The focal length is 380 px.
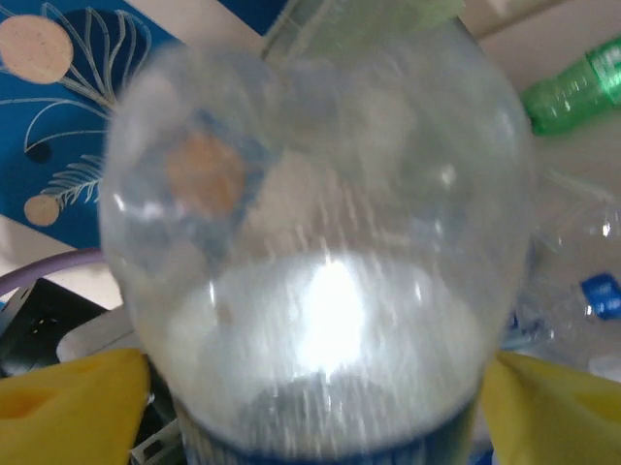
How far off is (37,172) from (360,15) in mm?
567

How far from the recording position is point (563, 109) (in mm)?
378

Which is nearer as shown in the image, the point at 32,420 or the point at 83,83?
the point at 32,420

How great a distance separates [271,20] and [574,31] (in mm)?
525

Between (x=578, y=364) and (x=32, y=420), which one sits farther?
(x=578, y=364)

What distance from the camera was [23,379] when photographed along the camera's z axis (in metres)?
0.07

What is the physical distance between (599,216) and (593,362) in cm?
11.2

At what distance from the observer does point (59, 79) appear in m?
0.61

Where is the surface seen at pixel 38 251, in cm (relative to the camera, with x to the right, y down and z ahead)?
(-43.8, 3.1, 61.2)

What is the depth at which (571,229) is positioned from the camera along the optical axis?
1.001 feet

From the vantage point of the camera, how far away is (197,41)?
700mm

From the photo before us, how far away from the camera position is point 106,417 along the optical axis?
7.7 centimetres

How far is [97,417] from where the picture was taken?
2.92 inches

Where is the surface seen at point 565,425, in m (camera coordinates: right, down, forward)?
(0.044, 0.033, 0.064)

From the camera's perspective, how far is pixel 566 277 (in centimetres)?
31.2

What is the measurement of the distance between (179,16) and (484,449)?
2.537ft

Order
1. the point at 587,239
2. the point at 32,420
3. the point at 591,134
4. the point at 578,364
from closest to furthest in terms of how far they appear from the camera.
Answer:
the point at 32,420 → the point at 578,364 → the point at 587,239 → the point at 591,134

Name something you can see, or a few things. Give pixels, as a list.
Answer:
- bottle (320, 242)
